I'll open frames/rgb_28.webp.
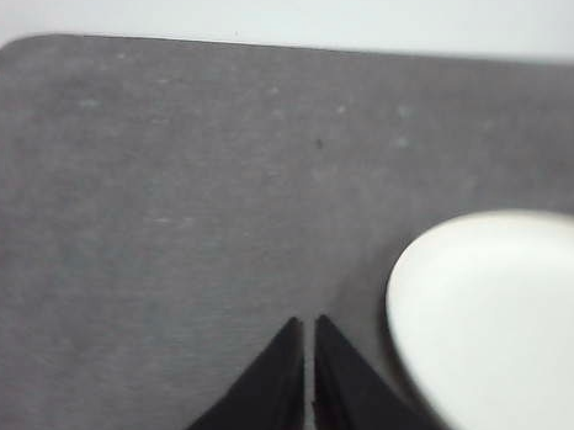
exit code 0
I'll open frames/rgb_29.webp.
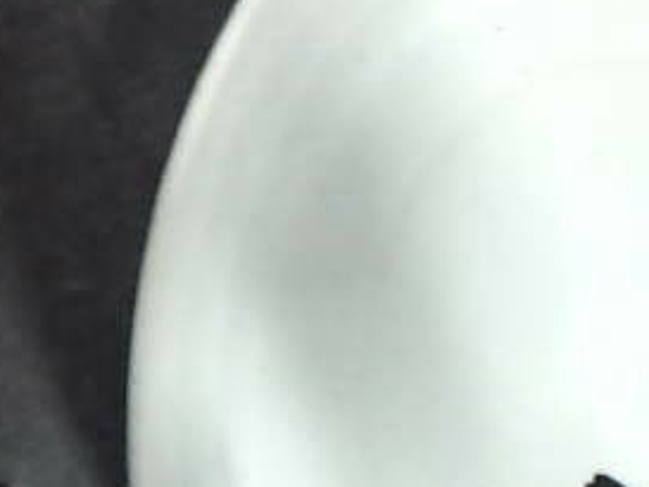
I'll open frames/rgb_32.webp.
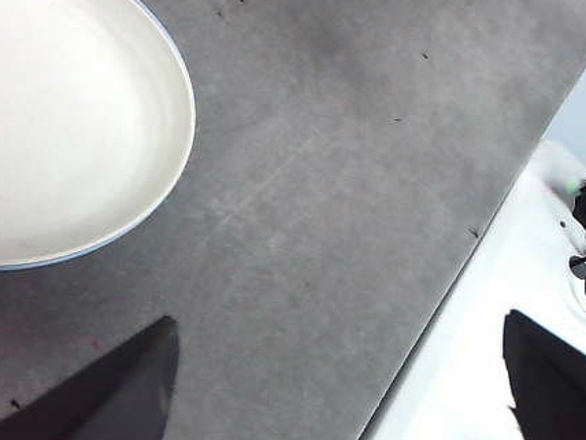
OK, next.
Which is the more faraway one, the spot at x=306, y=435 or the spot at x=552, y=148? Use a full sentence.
Of the spot at x=306, y=435 and the spot at x=552, y=148, the more distant from the viewpoint is the spot at x=552, y=148.
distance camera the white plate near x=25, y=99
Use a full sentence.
In this image, the depth of the white plate near x=25, y=99 is roughly 34.5 cm.
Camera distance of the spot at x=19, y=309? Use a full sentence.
The spot at x=19, y=309 sits 32.3 cm from the camera.
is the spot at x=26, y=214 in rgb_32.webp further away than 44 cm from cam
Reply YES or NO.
NO
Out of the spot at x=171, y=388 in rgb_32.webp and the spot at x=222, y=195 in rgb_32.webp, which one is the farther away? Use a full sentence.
Between the spot at x=171, y=388 in rgb_32.webp and the spot at x=222, y=195 in rgb_32.webp, the greater distance from the camera belongs to the spot at x=222, y=195 in rgb_32.webp.
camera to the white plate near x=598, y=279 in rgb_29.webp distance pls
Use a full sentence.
Measured from the camera, the white plate near x=598, y=279 in rgb_29.webp is 19.4 cm away.
